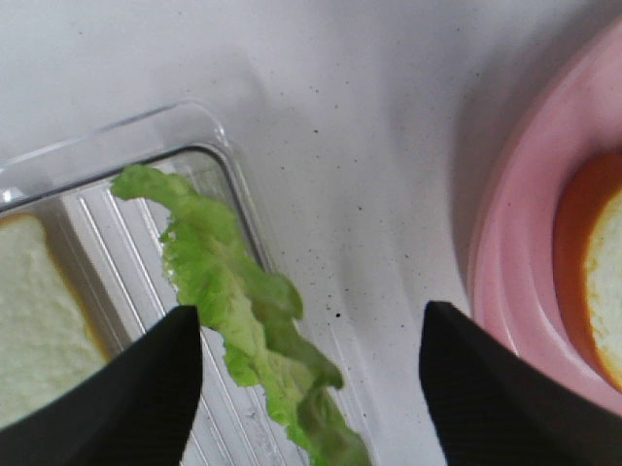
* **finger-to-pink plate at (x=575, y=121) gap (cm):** 11.7
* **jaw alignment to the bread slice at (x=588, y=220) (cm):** right by 9.2 and up by 1.3
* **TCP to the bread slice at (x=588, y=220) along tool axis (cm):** 4.4
